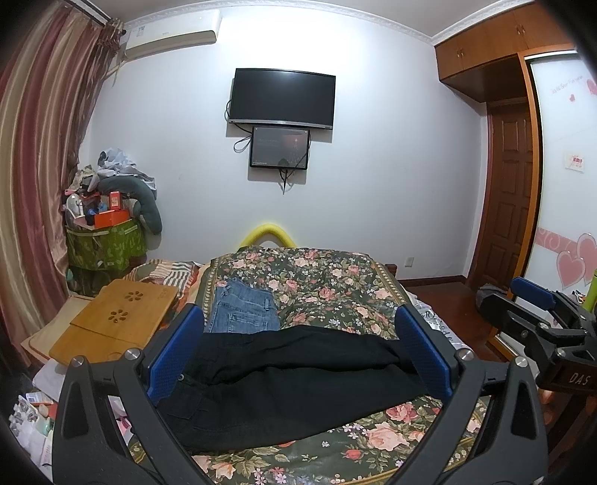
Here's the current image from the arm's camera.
Prompt: From the viewpoint of this shot, is the surface at column 359, row 396 under 0.6 ft away?
1: No
2: Yes
Response: 1

Prompt: From the viewpoint of this shot, is the surface at column 197, row 209 under 4 ft away?
1: No
2: Yes
Response: 1

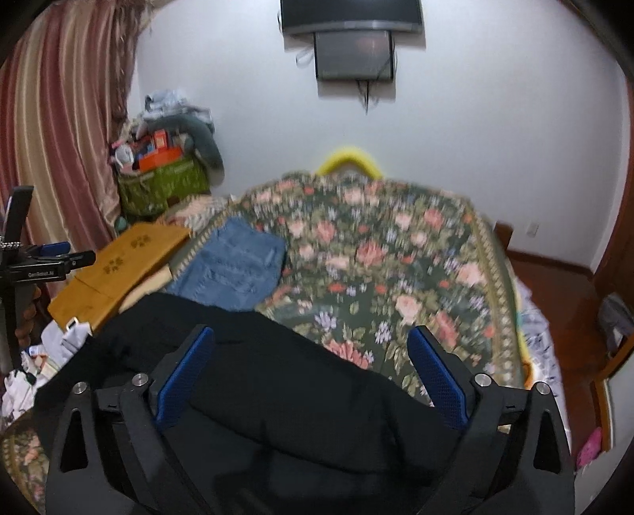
Prompt: From the viewpoint of this shot, is the surface at column 357, row 138 under 2 ft away?
1: No
2: Yes
Response: 1

Prompt: From the viewpoint of this shot, is the surface at column 353, row 200 under 3 ft away?
1: Yes
2: No
Response: 1

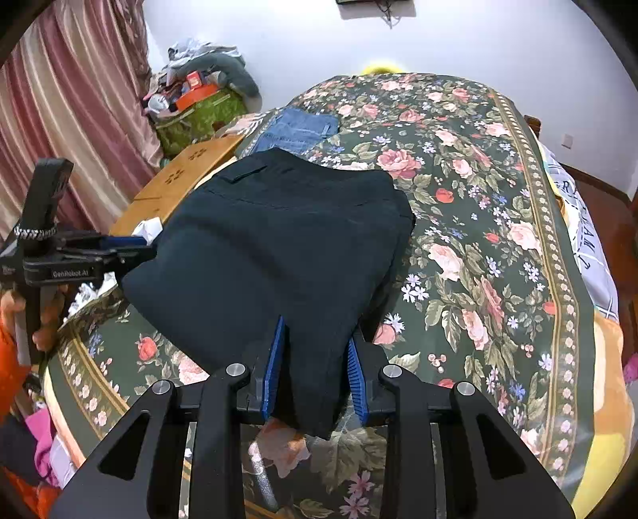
Prompt: From the viewpoint of this shot, is the surface at column 198, row 101 under 6 ft away?
1: Yes
2: No
Response: 1

Prompt: From the viewpoint of this shot, is the surface at column 308, row 115 under 0.8 ft away?
1: Yes
2: No
Response: 2

